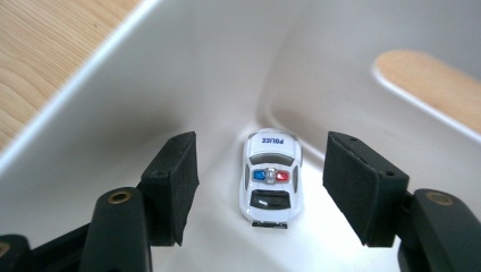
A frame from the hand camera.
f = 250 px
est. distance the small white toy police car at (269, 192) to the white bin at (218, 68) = 0.09 m
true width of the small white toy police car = 0.04 m
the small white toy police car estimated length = 0.06 m
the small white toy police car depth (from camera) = 0.15 m
